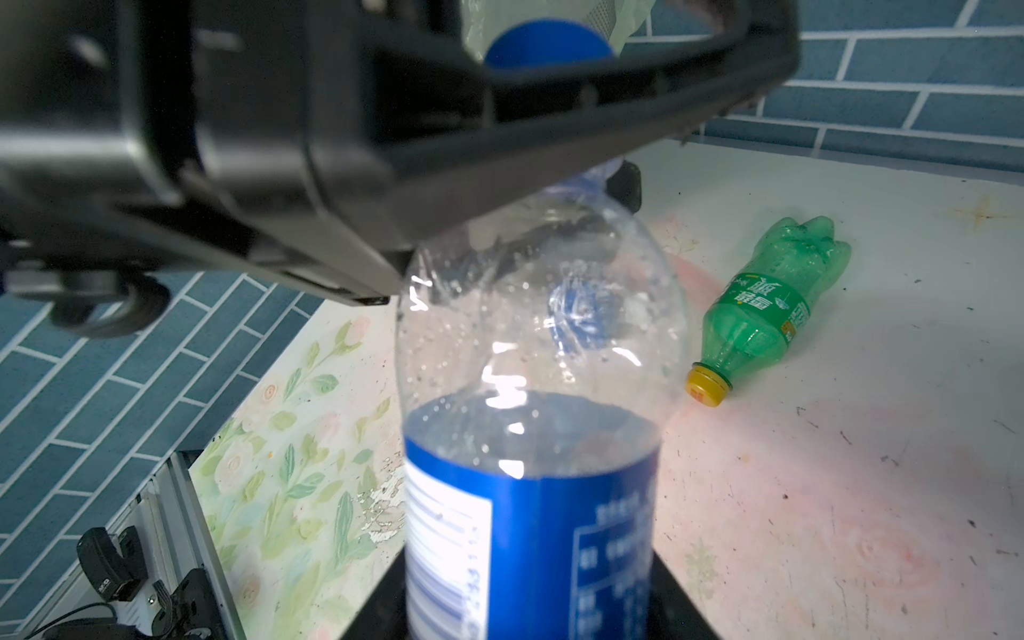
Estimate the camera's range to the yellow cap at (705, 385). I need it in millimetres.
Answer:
roughly 276 millimetres
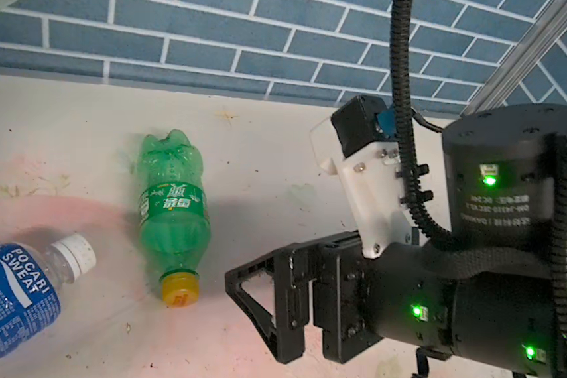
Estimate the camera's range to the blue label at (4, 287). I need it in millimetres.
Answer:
roughly 296 millimetres
